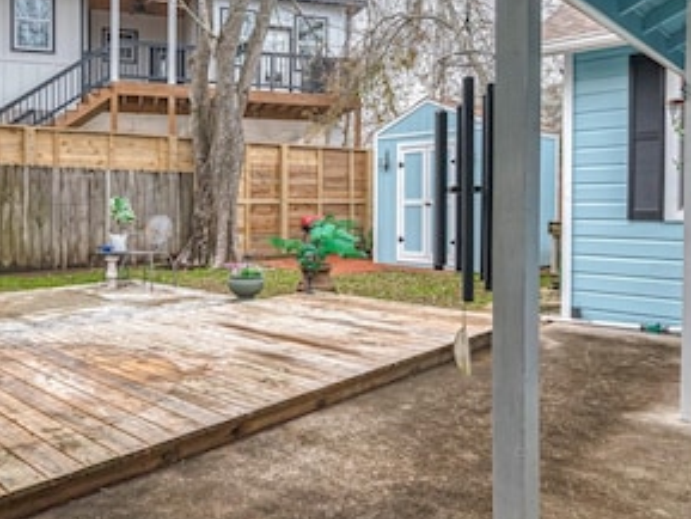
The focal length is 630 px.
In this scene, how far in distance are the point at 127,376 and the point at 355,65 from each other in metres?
7.83

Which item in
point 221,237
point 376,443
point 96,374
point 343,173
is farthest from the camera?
point 343,173

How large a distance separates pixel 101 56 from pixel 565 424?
35.6ft

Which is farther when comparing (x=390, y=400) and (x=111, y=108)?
(x=111, y=108)

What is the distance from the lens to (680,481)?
9.32 ft

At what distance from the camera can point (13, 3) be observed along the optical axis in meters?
11.1

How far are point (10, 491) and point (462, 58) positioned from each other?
10.4 m

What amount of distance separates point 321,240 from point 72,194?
13.4 ft

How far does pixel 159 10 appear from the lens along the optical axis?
1323 centimetres

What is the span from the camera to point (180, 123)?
42.3ft

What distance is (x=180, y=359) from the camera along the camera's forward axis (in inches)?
164

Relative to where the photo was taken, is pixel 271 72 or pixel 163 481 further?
pixel 271 72

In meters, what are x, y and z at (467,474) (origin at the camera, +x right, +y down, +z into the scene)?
(0.51, 0.91, 2.86)

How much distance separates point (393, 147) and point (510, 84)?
8887 millimetres

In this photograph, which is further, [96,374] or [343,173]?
[343,173]

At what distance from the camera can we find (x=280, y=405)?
3.39m

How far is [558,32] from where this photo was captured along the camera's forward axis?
5601 millimetres

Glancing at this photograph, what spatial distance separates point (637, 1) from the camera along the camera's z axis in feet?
10.7

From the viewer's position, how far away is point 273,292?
7451mm

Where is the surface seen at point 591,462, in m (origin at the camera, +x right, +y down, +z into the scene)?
(1.09, 0.89, 3.00)

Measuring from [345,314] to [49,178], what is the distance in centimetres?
530

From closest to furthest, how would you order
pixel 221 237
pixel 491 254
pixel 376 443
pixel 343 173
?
pixel 491 254
pixel 376 443
pixel 221 237
pixel 343 173

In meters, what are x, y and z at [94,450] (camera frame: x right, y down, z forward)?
(-1.08, 0.80, 2.67)
